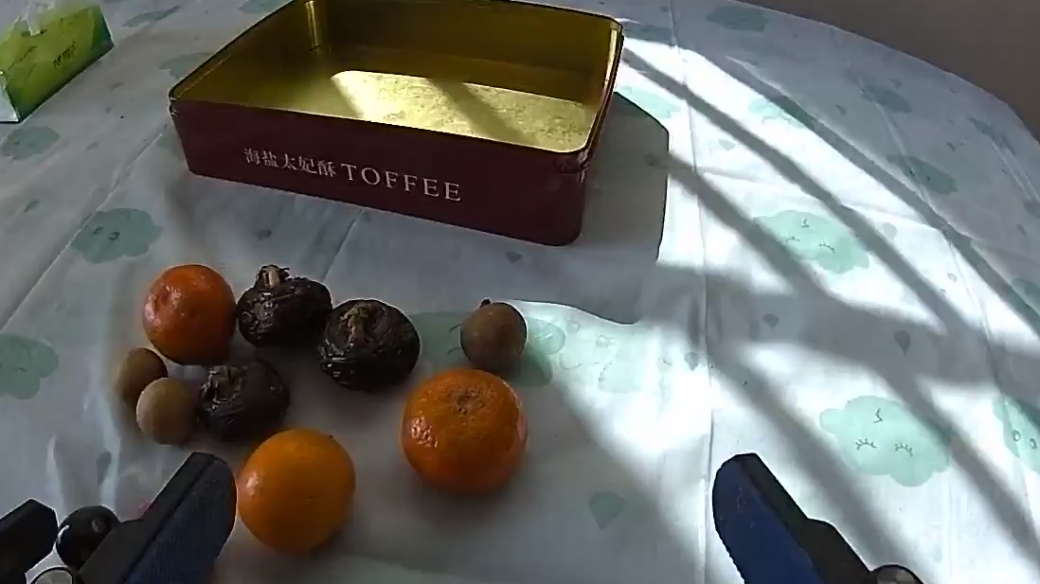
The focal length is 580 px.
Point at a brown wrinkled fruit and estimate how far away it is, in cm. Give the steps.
Pixel: (495, 329)
Edge pixels: (461, 326), (525, 344)
Size in pixels = √((525 − 461)² + (344 − 326)²) = 66 px
Physical size ≈ 2.5 cm
Depth = focal length × physical size ÷ size in pixels = 580 × 2.5 ÷ 66 = 22.0 cm
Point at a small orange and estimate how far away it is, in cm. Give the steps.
Pixel: (464, 419)
Edge pixels: (403, 419), (525, 441)
Size in pixels = √((525 − 403)² + (441 − 419)²) = 124 px
Physical size ≈ 4.0 cm
Depth = focal length × physical size ÷ size in pixels = 580 × 4.0 ÷ 124 = 18.7 cm
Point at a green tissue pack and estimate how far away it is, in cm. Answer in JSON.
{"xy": [59, 35], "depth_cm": 39.6}
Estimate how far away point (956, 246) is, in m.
0.280
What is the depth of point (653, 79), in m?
0.391
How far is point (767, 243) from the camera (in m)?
0.276
